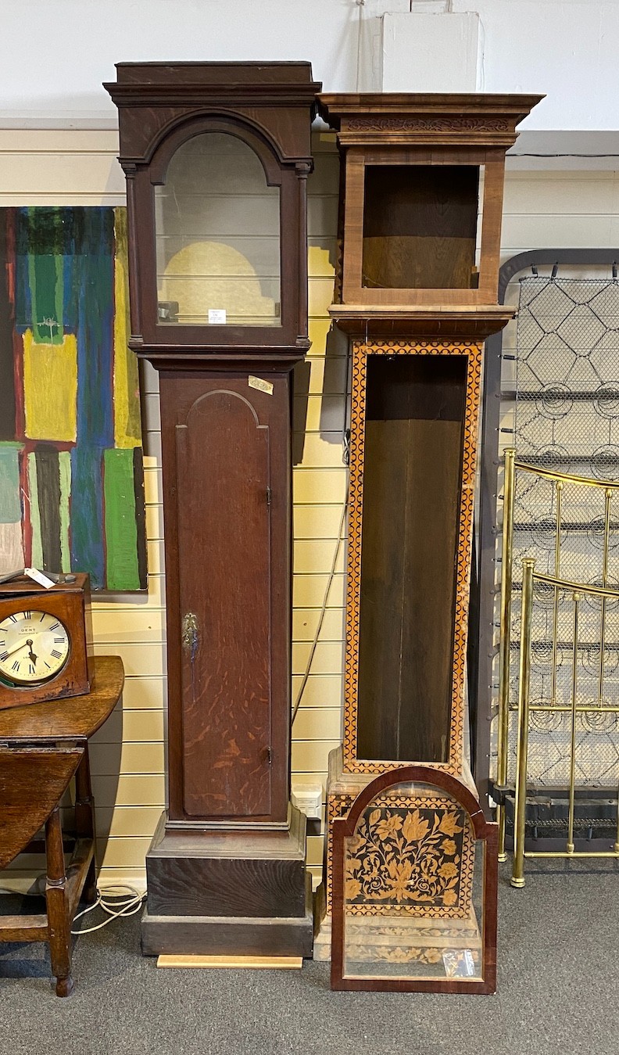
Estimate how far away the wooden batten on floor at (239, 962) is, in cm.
207.2
